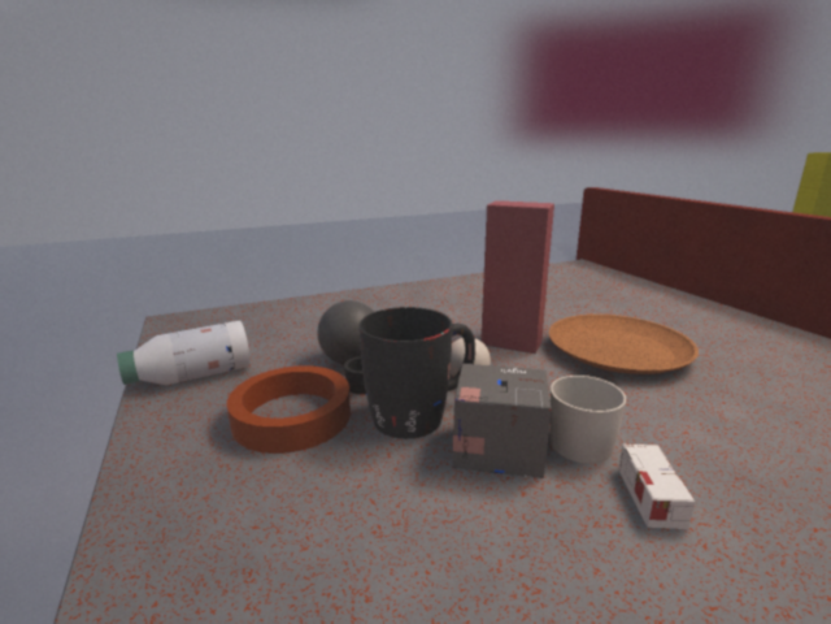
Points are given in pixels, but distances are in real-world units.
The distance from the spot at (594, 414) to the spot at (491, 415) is 0.07 metres.
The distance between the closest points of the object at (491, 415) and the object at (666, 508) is 0.05 metres.
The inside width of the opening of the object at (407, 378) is 0.07 metres.
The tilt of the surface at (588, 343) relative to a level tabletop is 0°.
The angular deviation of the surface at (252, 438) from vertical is 0°.
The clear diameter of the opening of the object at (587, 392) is 0.05 metres.
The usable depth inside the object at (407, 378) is 0.08 metres.
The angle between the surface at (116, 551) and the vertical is 90°.
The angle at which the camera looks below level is 20°.
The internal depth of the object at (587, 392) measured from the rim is 0.04 metres.
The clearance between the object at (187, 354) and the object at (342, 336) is 0.07 metres.
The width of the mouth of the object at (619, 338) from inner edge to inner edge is 0.14 metres.
